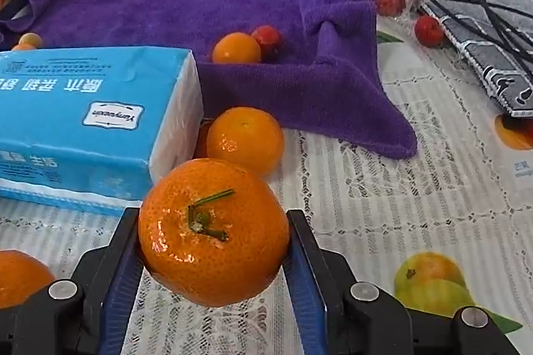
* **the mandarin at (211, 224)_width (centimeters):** 4.1
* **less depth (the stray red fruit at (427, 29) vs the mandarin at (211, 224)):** mandarin
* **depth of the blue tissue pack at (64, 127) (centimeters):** 16.9
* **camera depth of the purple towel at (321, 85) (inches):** 8.4
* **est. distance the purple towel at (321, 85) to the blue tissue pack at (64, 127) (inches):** 5.6
